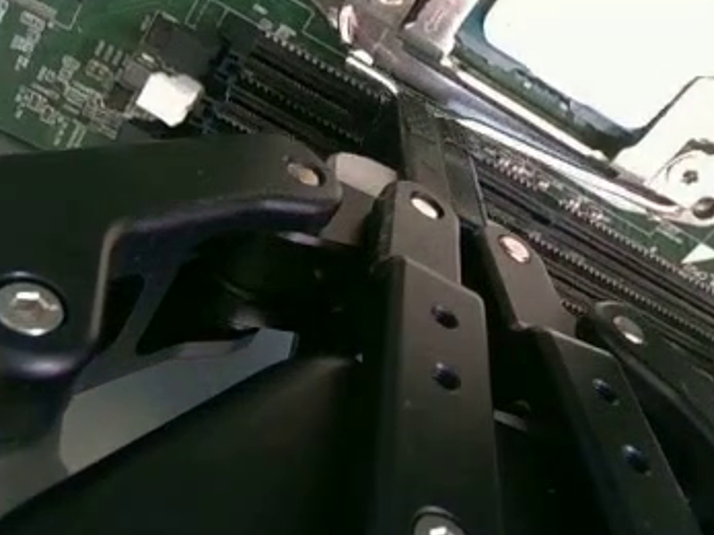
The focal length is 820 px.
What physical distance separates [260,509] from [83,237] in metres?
0.032

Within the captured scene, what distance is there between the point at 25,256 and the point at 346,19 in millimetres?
85

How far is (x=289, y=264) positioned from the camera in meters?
0.108

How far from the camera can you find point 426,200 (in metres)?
0.121

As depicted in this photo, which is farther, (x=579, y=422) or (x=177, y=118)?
(x=177, y=118)

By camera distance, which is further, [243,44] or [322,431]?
[243,44]

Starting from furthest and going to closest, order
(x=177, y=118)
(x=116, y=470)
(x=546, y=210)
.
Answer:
(x=546, y=210) → (x=177, y=118) → (x=116, y=470)

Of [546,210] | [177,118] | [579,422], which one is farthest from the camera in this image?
[546,210]

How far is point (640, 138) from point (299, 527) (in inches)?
4.43

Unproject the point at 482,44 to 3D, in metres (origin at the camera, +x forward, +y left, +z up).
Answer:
(0.144, -0.023, 0.040)

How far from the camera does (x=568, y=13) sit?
13.7cm

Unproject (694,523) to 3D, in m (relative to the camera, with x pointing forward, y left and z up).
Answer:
(0.080, -0.032, -0.025)

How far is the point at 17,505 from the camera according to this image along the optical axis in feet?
0.216

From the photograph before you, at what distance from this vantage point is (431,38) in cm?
14.0

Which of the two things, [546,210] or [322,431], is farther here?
[546,210]

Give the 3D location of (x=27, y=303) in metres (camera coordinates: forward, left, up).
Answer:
(0.070, 0.028, -0.003)

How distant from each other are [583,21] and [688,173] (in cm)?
4.2

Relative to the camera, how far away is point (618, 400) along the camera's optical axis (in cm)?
9.5

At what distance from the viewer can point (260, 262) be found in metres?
0.107

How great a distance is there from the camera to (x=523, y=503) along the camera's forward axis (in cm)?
8.2

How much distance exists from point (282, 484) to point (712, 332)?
144 millimetres

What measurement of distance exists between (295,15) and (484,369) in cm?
8.5

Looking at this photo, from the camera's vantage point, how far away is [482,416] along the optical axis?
81 millimetres
